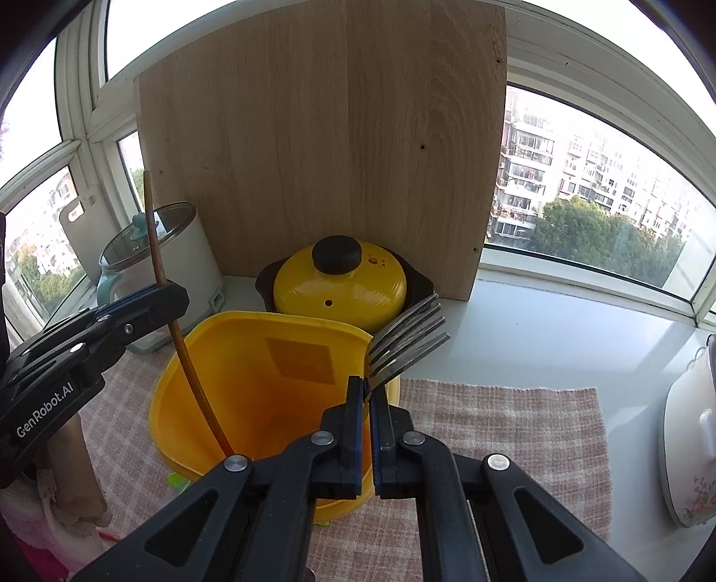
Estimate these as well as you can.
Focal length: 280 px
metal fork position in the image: (412, 340)
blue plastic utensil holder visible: nope
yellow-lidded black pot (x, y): (339, 286)
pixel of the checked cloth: (492, 447)
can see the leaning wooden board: yep
